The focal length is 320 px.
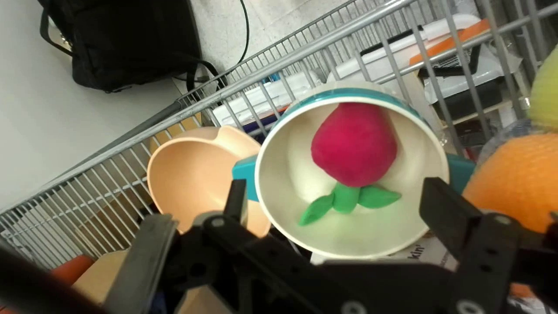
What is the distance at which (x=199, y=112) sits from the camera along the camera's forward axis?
1.042 feet

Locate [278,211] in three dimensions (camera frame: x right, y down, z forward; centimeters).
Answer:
(0.0, 4.2, 24.7)

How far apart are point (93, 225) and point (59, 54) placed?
44.6 cm

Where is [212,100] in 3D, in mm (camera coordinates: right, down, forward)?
(-60, -52, 293)

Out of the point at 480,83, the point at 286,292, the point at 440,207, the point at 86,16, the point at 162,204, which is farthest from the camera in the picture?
the point at 86,16

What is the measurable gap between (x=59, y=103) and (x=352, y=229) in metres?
0.800

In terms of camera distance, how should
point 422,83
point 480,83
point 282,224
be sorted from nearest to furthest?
point 282,224 → point 480,83 → point 422,83

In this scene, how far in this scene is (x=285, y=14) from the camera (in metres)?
0.948

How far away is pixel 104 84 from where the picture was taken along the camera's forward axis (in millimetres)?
770

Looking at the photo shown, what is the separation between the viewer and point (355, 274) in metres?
0.088

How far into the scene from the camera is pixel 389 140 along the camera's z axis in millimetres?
221

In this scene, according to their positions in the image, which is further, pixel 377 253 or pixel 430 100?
pixel 430 100

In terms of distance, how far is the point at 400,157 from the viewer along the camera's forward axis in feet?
0.795

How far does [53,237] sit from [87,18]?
47.4 centimetres

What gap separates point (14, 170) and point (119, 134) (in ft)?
0.882

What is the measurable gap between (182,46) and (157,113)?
22.1cm

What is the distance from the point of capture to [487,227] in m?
0.101

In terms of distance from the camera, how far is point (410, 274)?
8.8 cm

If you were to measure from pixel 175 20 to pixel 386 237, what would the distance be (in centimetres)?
91.4

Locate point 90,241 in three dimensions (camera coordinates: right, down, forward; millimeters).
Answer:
(-410, 185, 701)

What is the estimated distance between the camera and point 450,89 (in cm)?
55.8

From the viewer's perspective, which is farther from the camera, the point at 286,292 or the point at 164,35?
the point at 164,35

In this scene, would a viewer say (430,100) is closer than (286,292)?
No
